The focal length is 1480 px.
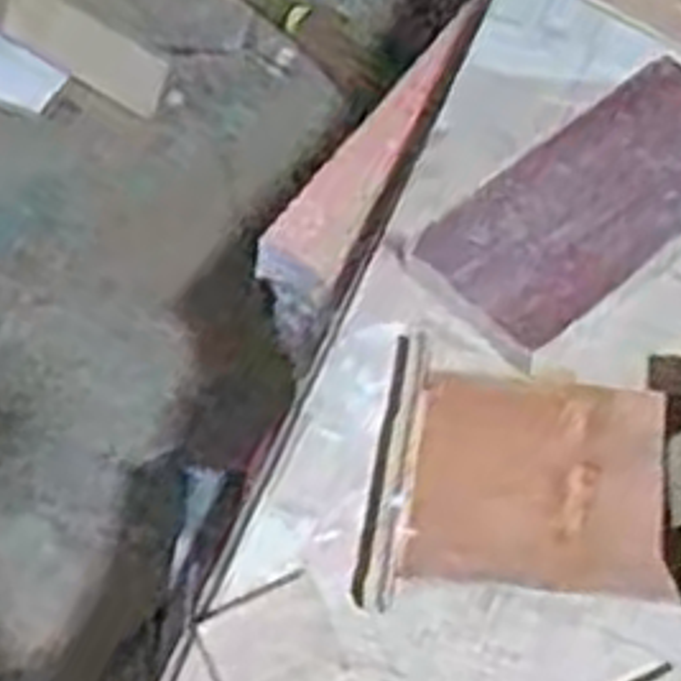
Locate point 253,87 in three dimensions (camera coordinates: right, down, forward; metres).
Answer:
(-0.112, -0.325, 1.903)

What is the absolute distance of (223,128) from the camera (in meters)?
1.920

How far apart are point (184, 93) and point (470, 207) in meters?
1.206

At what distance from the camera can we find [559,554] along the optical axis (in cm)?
64.0

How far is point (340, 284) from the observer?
847mm

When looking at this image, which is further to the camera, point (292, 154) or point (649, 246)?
point (292, 154)

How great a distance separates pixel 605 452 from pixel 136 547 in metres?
0.895

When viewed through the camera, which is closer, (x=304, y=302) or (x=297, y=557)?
(x=297, y=557)

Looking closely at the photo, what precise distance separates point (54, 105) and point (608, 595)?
1.412 m

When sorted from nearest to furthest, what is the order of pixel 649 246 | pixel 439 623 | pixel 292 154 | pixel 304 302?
pixel 439 623, pixel 649 246, pixel 304 302, pixel 292 154

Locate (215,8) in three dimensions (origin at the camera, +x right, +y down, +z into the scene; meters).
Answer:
(-0.164, -0.434, 1.929)

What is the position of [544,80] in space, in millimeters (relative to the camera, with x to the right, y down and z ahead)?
(114, -146, 815)

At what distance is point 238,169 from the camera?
75.57 inches

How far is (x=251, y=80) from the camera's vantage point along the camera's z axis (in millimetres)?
1903

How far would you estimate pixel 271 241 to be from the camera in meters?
0.877

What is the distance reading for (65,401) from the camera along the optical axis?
158.4 centimetres

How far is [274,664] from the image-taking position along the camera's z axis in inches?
24.90

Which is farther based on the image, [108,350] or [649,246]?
[108,350]

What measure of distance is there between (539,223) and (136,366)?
3.072 ft

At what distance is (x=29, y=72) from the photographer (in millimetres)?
1905

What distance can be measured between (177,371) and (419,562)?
0.966m

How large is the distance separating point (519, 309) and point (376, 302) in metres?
0.081

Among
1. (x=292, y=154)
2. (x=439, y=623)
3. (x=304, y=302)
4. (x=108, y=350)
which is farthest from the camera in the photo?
(x=292, y=154)
